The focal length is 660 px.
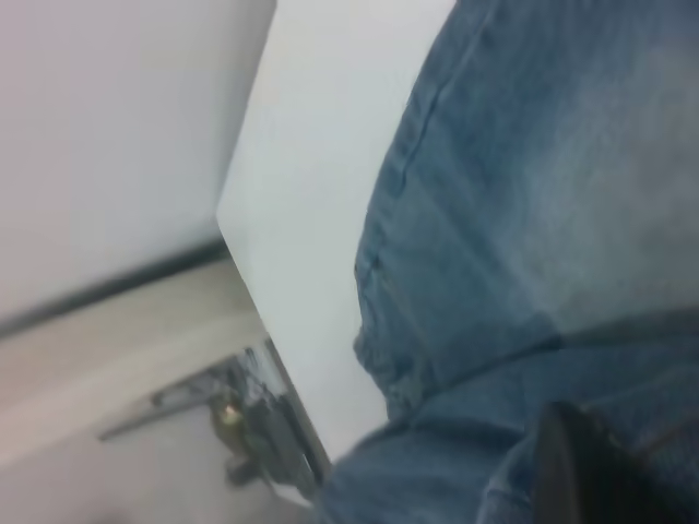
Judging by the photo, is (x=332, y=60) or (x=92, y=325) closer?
(x=332, y=60)

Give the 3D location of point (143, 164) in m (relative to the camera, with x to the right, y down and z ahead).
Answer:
(-0.201, -0.105, 0.671)

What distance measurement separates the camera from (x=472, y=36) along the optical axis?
299 millimetres

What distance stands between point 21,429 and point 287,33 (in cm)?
62.9

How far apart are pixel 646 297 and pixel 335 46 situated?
0.26 m

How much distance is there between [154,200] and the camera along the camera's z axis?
773 mm

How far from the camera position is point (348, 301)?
606 mm

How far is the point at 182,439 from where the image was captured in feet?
9.23

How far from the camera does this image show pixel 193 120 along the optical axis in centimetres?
63.9

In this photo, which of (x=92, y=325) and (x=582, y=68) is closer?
(x=582, y=68)

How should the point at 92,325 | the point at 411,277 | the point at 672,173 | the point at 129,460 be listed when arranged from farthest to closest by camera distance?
1. the point at 129,460
2. the point at 92,325
3. the point at 411,277
4. the point at 672,173

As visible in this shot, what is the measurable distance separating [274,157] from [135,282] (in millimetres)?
475

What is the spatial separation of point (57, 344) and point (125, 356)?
8.5cm

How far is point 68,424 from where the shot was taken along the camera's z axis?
0.88 meters

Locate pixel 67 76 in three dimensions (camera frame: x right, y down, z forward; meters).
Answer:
(-0.198, -0.138, 0.482)

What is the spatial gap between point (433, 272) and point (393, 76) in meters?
0.12

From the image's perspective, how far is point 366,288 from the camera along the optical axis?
0.51 m

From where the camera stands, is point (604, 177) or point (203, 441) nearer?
point (604, 177)

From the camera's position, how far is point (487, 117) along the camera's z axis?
1.020 feet

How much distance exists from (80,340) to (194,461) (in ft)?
6.98

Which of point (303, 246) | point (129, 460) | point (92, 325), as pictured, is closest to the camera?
point (303, 246)

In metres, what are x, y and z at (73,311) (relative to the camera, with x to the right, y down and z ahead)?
(-0.374, 0.061, 0.929)

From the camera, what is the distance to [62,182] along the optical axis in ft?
2.04
